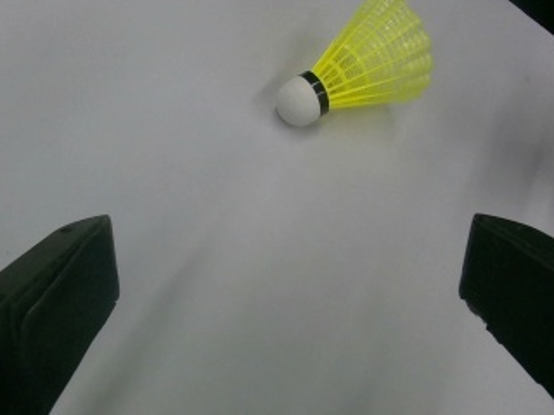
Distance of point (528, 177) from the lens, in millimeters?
Approximately 277 millimeters
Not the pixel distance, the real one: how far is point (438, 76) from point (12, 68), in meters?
Approximately 0.275 meters
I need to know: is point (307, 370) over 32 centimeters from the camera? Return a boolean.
False
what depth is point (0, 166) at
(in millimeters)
Approximately 157 millimeters
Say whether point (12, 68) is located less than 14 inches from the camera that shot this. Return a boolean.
True
